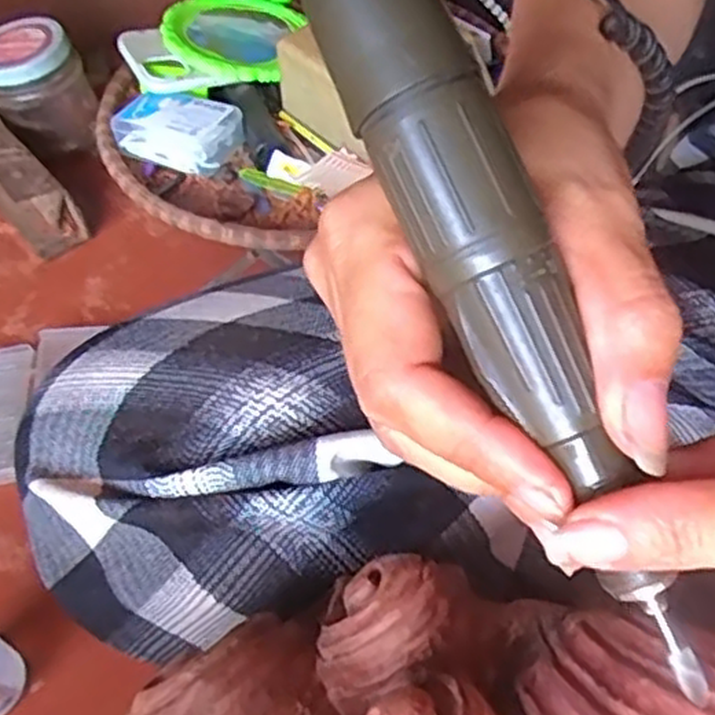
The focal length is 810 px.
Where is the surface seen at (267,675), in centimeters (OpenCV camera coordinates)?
(-2.3, 8.2, 21.3)

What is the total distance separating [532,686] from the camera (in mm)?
190

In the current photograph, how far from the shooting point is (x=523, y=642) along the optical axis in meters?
0.206

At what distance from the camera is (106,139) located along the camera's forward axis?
60.4 centimetres

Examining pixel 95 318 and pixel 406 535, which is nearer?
pixel 406 535

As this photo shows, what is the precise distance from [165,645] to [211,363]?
0.347ft

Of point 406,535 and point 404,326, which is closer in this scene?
point 404,326

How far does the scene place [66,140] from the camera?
0.626 metres

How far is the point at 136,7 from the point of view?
80.9 cm

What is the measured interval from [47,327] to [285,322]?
269 millimetres

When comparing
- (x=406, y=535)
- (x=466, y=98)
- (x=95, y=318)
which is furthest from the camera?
(x=95, y=318)

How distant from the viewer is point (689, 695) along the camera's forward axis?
169 mm

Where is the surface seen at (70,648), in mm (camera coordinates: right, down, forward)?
(-137, 139, 395)

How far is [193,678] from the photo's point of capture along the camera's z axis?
212mm

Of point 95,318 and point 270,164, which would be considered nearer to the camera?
point 95,318

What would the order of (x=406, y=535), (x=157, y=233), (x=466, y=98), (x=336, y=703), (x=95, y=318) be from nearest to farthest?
(x=466, y=98) → (x=336, y=703) → (x=406, y=535) → (x=95, y=318) → (x=157, y=233)

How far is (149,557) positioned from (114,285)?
30.6cm

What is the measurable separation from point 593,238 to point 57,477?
0.695ft

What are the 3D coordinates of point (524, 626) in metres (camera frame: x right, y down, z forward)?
(0.043, 0.069, 0.210)

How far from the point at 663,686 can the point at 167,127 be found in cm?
51.9

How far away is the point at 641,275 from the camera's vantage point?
158 millimetres

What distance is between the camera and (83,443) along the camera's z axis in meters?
0.291

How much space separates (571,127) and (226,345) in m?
0.157
